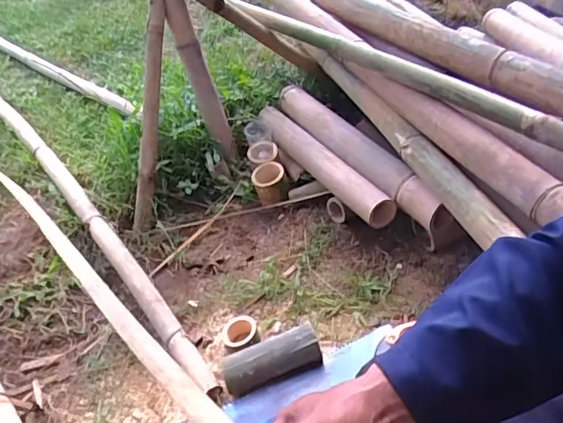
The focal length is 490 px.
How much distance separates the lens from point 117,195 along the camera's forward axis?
1268 millimetres

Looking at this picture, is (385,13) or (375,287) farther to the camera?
(385,13)

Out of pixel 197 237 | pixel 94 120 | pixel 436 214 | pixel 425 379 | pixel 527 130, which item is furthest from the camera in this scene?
pixel 94 120

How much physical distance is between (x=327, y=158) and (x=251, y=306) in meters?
0.350

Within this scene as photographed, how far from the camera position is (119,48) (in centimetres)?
200.7

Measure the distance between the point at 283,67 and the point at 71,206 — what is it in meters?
0.694

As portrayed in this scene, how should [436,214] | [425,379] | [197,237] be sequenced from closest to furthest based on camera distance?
[425,379], [436,214], [197,237]

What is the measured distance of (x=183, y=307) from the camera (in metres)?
1.042

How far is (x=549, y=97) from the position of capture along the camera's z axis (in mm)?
770

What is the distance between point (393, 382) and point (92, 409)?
2.357 ft

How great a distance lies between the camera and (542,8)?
1467mm

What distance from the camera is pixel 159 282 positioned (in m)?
1.123

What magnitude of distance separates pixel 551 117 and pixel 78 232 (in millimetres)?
1042

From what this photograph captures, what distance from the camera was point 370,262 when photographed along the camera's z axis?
3.312 feet

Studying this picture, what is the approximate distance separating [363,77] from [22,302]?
2.897 ft

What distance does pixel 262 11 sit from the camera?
1.178 metres

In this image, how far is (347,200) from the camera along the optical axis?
1.022 m

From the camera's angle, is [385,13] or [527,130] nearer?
[527,130]

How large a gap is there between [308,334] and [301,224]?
352 millimetres

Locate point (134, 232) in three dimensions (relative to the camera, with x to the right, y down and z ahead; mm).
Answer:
(-341, 45, 1192)

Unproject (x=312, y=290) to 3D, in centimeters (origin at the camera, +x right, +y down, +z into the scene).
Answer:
(6.5, 15.6, 98.7)

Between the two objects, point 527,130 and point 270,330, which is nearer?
point 527,130

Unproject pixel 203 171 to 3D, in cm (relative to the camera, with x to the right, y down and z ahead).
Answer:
(-20.2, -10.6, 130.0)
